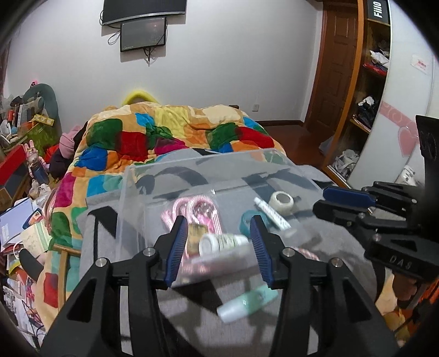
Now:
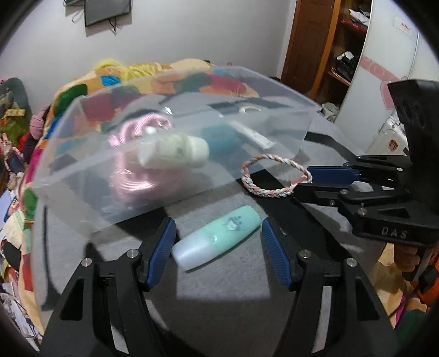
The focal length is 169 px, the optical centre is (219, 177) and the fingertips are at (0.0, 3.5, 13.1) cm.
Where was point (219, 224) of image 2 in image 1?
[250, 295]
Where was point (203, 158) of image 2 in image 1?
[245, 253]
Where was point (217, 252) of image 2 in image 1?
[247, 313]
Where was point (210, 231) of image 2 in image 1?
[243, 299]
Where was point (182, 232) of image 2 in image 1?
[223, 298]
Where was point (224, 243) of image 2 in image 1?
[252, 307]
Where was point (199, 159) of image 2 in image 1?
[243, 256]
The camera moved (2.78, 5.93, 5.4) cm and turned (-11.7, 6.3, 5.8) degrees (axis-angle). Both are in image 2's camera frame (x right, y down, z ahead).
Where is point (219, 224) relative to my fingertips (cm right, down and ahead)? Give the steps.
In image 1: (250, 295)
Lens distortion: too large to triangulate
Depth ≈ 12.0 cm
Right of the camera = (x − centre x) × depth ÷ focal length = (219 − 219) × 12.0 ÷ 169 = 0.0 cm
Down from the camera = (y − centre y) × depth ÷ focal length = (224 − 177) × 12.0 ÷ 169 = 3.3 cm
From the fingertips = (right, down, depth) − fingertips = (0.0, 3.3, 12.0) − (0.0, 3.5, 13.1) = (0.0, -0.2, -1.1) cm
Between the fingers? yes
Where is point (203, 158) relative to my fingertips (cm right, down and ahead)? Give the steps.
In image 1: (245, 253)
Lens distortion: too large to triangulate
Depth ≈ 12.2 cm
Right of the camera = (x − centre x) × depth ÷ focal length = (203 − 219) × 12.2 ÷ 169 = -1.2 cm
Down from the camera = (y − centre y) × depth ÷ focal length = (158 − 177) × 12.2 ÷ 169 = -1.4 cm
From the fingertips = (right, down, depth) − fingertips = (-1.2, -1.4, 12.2) − (0.0, 3.5, 13.1) = (-1.2, -4.9, -0.9) cm
Between the fingers? no
